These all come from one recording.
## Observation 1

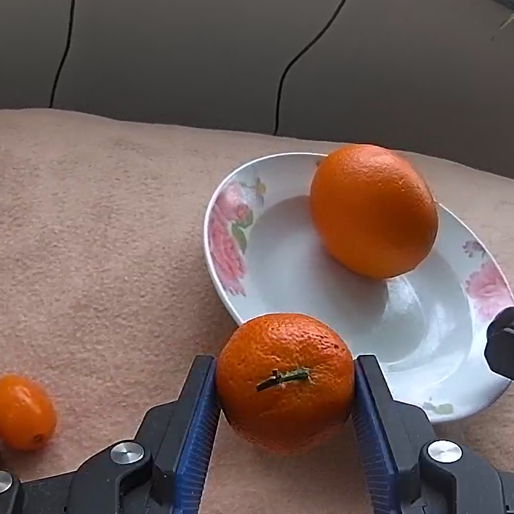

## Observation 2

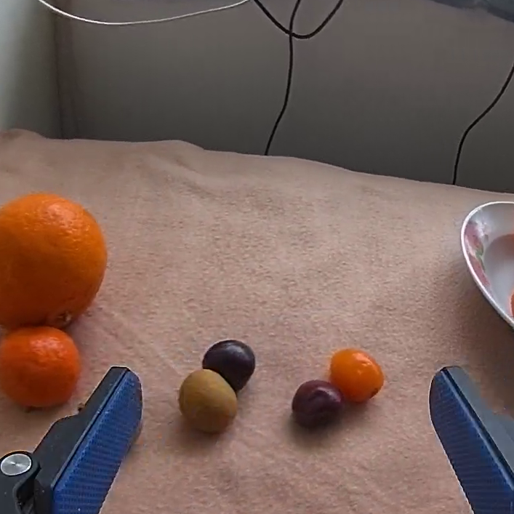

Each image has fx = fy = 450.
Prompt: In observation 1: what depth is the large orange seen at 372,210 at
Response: 21.4 cm.

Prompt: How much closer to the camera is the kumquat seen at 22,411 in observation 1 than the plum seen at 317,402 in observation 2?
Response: 6.4 cm.

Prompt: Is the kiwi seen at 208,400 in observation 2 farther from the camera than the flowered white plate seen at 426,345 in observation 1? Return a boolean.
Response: False

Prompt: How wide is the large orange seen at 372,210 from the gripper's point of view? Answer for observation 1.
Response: 6.3 cm.

